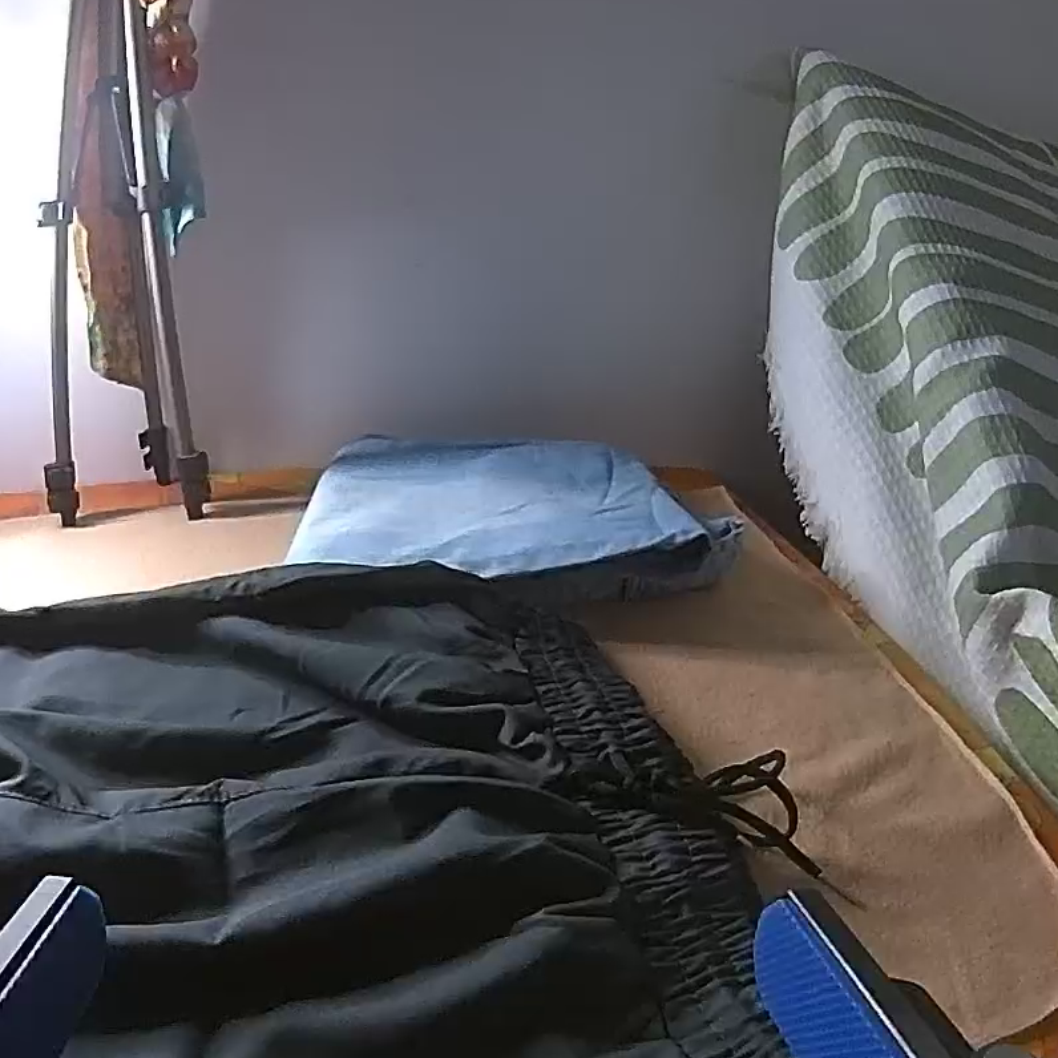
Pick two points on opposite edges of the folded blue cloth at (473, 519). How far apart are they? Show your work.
Actual size: about 28.3 cm
Edges: (303, 515), (741, 526)
Size in the image = sqrt((741 - 303)^2 + (526 - 515)^2) = 438 px
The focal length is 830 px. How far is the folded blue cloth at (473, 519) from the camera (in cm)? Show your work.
Distance from the camera = focal length * actual size / size in the image = 830 * 28.3 / 438 = 53.6 cm
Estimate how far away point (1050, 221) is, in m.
0.448
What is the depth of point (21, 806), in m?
0.291
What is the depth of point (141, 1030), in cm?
23.9
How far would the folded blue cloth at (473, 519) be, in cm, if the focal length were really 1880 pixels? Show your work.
Distance from the camera = focal length * actual size / size in the image = 1880 * 28.3 / 438 = 121.5 cm
